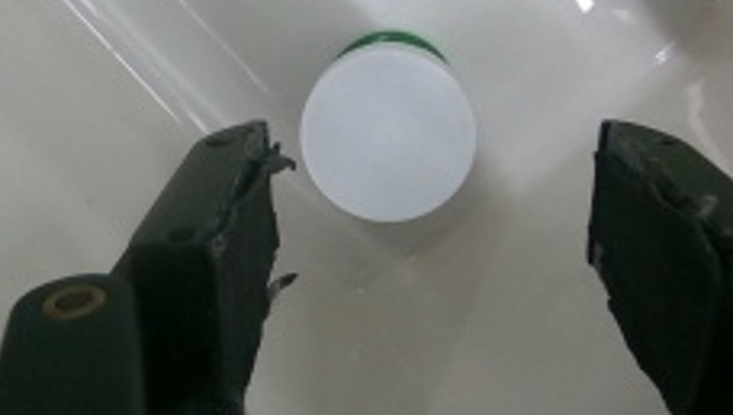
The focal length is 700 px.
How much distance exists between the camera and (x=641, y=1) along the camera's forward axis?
196 mm

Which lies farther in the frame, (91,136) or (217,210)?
(91,136)

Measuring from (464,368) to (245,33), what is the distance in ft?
0.37

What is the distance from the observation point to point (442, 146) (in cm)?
15.5

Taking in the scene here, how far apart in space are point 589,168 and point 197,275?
15.2 cm

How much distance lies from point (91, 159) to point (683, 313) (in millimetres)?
147

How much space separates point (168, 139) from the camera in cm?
21.0

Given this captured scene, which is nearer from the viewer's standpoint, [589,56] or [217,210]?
[217,210]

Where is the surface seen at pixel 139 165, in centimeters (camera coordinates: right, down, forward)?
(-6.2, -1.2, 19.3)

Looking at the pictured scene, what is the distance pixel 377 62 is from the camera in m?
0.15

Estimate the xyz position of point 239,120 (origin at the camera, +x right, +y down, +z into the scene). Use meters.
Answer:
(-0.039, -0.027, 0.214)

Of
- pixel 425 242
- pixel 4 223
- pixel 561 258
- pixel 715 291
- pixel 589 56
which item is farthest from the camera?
pixel 425 242

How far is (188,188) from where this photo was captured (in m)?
0.09

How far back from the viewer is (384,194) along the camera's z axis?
159 millimetres

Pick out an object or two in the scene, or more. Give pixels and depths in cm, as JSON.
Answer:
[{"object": "small bottle", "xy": [390, 133], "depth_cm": 15.5}]

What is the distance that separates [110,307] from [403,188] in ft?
0.32

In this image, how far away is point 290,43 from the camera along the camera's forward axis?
0.673 ft

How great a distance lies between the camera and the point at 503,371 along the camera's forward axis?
162 millimetres
